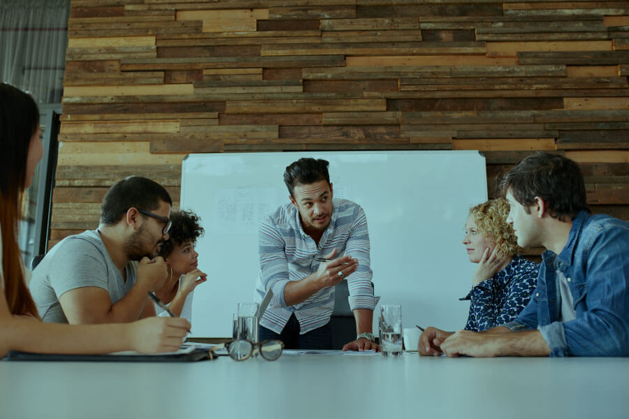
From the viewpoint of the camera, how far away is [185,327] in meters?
1.06

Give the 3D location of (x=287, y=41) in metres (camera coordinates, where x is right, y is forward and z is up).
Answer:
(-0.21, 3.99, 1.30)

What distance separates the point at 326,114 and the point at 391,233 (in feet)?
3.36

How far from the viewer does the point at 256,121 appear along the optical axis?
3902 mm

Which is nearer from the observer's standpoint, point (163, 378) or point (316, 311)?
point (163, 378)

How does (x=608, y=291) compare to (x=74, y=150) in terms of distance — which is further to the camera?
(x=74, y=150)

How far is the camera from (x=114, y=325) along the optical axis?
3.35ft

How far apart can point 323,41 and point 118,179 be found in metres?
1.87

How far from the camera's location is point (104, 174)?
3.90 meters

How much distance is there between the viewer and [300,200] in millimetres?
2381

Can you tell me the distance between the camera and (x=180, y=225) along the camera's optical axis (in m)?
2.41

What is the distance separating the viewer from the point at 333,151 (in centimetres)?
373

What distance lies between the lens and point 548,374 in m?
0.84

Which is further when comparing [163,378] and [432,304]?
[432,304]

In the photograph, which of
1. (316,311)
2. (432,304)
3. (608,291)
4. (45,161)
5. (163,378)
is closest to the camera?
(163,378)

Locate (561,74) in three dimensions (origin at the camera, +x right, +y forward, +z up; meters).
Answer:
(1.85, 3.86, 1.01)

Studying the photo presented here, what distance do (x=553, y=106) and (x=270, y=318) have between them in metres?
2.78

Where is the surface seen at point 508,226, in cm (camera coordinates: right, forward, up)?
(84, 225, -7)

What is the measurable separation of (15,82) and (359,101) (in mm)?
2878

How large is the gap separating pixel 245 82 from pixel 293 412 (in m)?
3.67

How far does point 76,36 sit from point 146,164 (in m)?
1.27

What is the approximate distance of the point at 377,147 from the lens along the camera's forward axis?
378cm

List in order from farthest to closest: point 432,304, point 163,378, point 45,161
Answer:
point 45,161 → point 432,304 → point 163,378
